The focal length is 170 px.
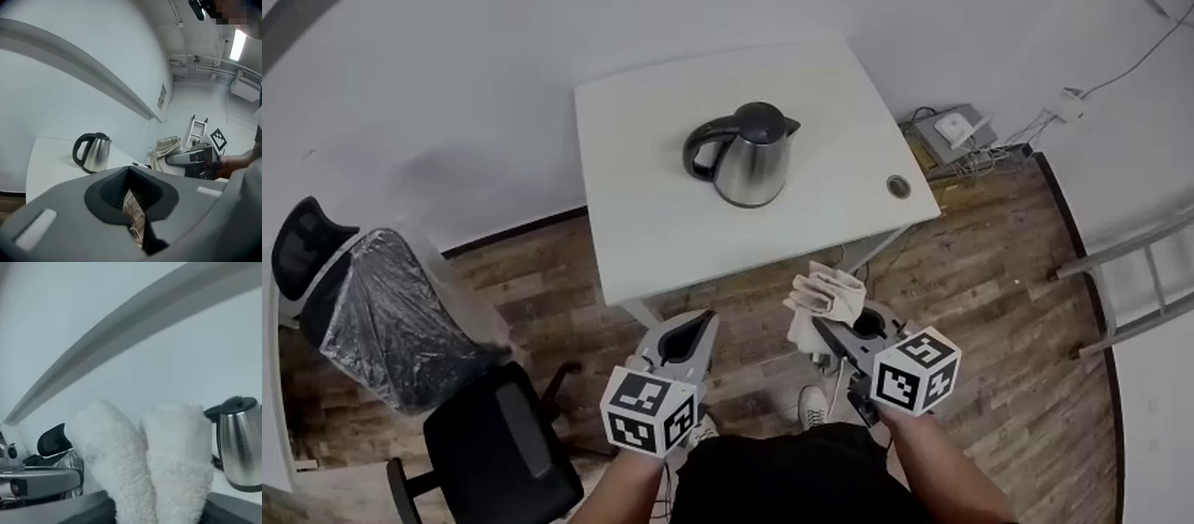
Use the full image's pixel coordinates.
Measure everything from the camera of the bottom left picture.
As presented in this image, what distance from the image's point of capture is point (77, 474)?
0.20 metres

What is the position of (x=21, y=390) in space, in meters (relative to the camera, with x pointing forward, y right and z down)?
(1.715, -1.189, -0.039)

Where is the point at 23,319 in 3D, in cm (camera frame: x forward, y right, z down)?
(133.6, -95.3, -64.4)

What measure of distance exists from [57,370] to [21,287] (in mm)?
846

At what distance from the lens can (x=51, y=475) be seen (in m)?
0.19

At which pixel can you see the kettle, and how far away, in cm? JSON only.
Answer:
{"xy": [249, 441], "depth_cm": 29.1}

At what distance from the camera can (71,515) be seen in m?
0.06

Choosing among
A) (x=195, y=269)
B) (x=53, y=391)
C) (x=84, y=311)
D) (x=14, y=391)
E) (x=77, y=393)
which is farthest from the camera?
(x=14, y=391)

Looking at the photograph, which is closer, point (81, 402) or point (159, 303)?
point (159, 303)

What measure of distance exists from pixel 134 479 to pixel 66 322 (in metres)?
1.11

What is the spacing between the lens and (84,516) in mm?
63

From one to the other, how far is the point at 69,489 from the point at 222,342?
0.75 m

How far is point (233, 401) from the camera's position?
0.34 metres

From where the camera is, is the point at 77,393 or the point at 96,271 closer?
the point at 96,271

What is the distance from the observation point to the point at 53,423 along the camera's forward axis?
5.900 feet

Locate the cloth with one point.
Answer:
(150, 462)

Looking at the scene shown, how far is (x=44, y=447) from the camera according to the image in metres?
1.10

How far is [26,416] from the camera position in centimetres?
230.9
